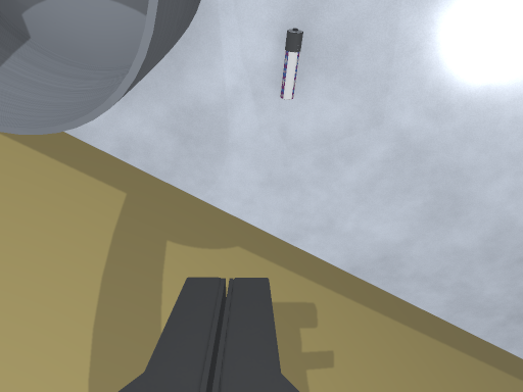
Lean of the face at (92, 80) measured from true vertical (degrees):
3 deg
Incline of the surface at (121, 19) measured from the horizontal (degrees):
0 deg
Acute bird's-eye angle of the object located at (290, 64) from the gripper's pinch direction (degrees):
86 deg
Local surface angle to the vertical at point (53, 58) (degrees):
4 deg
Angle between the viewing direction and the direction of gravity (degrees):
38 deg
